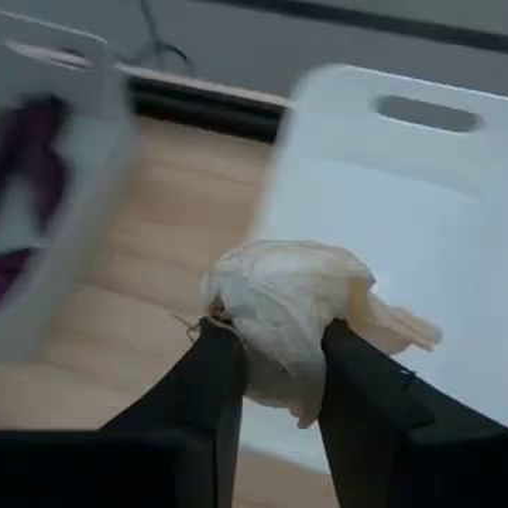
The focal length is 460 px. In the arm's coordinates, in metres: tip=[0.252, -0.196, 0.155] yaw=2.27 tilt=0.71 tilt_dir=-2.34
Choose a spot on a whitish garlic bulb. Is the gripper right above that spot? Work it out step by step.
Whitish garlic bulb: pixel (291, 318)
Where the gripper would land: (280, 335)
Gap right in the picture ≈ 0.002 m
Gap up in the picture ≈ 0.001 m
Picture right, in the arm's axes = (cos(yaw), sin(yaw)) = (cos(2.27), sin(2.27)) = (-0.644, 0.765)
Picture up, in the arm's axes = (-sin(yaw), cos(yaw)) = (-0.765, -0.644)
Move = gap right · picture right + gap up · picture up = 0.002 · (-0.644, 0.765) + 0.001 · (-0.765, -0.644) = (-0.002, 0.001) m
Target = tip + move = (0.252, -0.196) + (-0.002, 0.001) = (0.250, -0.195) m
Distance to move = √((-0.002)² + 0.001²) = 0.002 m
Lined up (within 0.02 m)? 0.002 < 0.02, so yes
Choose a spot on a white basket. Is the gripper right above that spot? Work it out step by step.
White basket: pixel (422, 212)
Where the gripper would land: (280, 335)
Gap right in the picture ≈ 0.093 m
Gap up in the picture ≈ 0.107 m
Picture right, in the arm's axes = (cos(yaw), sin(yaw)) = (cos(2.27), sin(2.27)) = (-0.644, 0.765)
Picture up, in the arm's axes = (-sin(yaw), cos(yaw)) = (-0.765, -0.644)
Move = gap right · picture right + gap up · picture up = 0.093 · (-0.644, 0.765) + 0.107 · (-0.765, -0.644) = (-0.142, 0.002) m
Target = tip + move = (0.252, -0.196) + (-0.142, 0.002) = (0.110, -0.194) m
Distance to move = √((-0.142)² + 0.002²) = 0.142 m
Lined up (within 0.02 m)? 0.142 ≥ 0.02, so no
